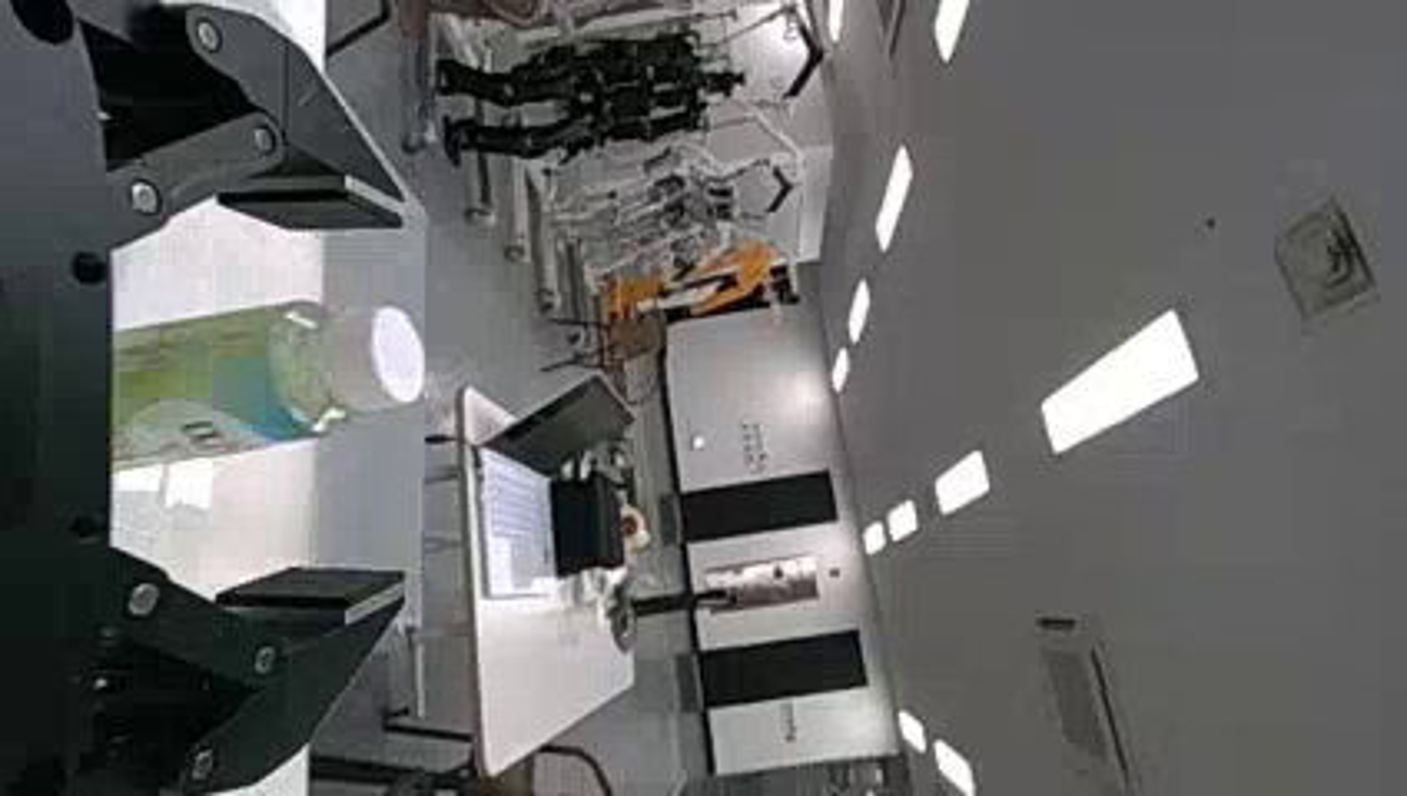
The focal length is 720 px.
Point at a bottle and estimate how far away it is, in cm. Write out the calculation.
Pixel: (237, 383)
Edge pixels: (252, 309), (275, 443)
Apparent span = √((275 − 252)² + (443 − 309)²) = 136 px
Physical span ≈ 5.2 cm
Distance from the camera = focal length × physical span / apparent span = 720 × 5.2 / 136 = 27.5 cm
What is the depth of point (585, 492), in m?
1.523
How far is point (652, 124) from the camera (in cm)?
332.9
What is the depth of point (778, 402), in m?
6.939
